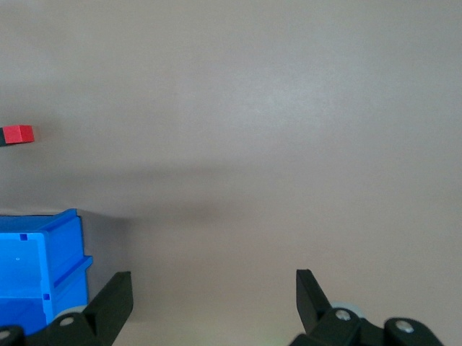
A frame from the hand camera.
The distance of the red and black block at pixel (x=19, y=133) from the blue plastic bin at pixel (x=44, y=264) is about 0.271 m.
